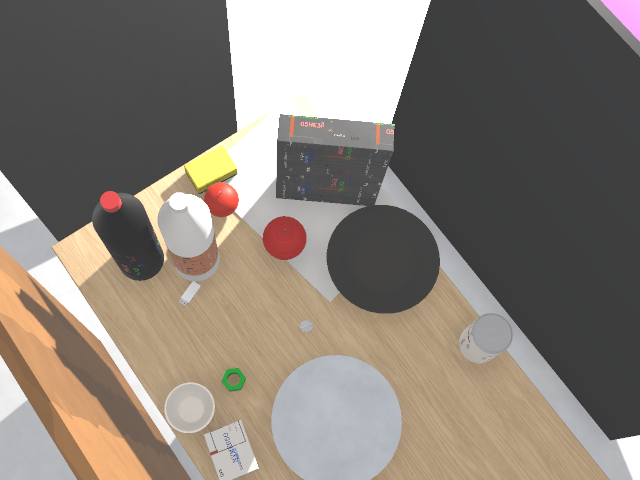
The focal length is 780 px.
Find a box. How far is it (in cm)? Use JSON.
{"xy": [231, 451], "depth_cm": 137.0}
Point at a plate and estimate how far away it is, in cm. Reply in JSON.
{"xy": [336, 420], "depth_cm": 142.5}
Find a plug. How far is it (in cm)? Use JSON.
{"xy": [189, 293], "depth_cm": 148.1}
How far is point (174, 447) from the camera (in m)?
2.146
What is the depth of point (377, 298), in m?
1.495
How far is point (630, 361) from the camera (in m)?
1.863
